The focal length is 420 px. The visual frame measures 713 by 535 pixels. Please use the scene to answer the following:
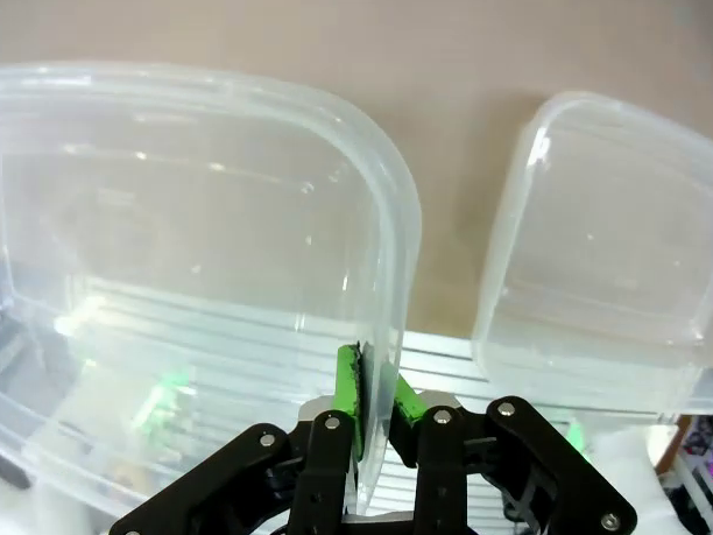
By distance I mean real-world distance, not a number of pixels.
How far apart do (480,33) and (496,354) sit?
11.11 inches

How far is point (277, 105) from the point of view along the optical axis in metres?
0.305

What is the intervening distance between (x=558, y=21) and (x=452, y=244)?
8.33 inches

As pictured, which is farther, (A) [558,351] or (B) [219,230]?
(A) [558,351]

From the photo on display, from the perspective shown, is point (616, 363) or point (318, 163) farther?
point (616, 363)

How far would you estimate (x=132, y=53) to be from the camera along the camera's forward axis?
1.026 feet

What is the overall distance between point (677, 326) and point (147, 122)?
21.28 inches

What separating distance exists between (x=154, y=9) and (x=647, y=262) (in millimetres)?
508

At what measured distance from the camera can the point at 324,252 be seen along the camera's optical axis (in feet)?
1.067

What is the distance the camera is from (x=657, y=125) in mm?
292

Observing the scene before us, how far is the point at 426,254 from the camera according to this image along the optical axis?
1.154ft

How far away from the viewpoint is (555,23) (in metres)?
0.277

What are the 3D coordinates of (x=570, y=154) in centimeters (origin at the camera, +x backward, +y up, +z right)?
(-31.2, 9.4, 17.7)

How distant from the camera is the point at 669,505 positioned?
41.1 centimetres

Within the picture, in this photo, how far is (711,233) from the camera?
0.316m

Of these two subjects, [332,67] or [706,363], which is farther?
[706,363]

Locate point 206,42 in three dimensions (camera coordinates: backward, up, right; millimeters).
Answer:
(-308, 190, -126)

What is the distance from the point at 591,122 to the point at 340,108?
0.680 feet

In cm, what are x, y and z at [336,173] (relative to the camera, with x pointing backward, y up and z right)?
(-30.7, 7.0, -1.5)

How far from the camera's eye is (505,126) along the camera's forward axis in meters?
0.311

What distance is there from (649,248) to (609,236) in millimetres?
49
